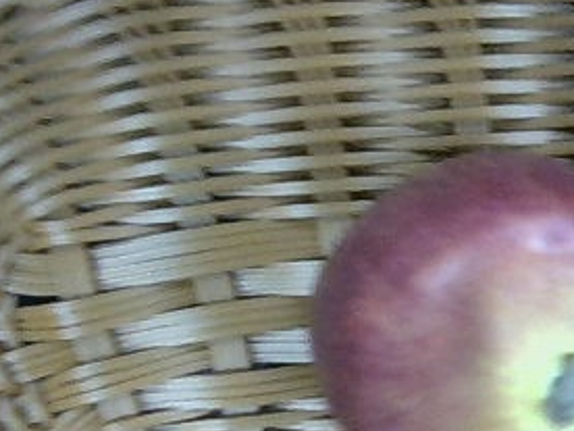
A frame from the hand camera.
Given 100mm, is the spot at (75, 348) nearer the camera than that?
1. Yes
2. No
=> 2
Relative to the camera, is the spot at (406, 390) farther off than the spot at (50, 198)?
1. No
2. Yes
=> 1
What distance is the spot at (146, 407) from the camera at?
1. 429mm
2. 237mm
=> 2
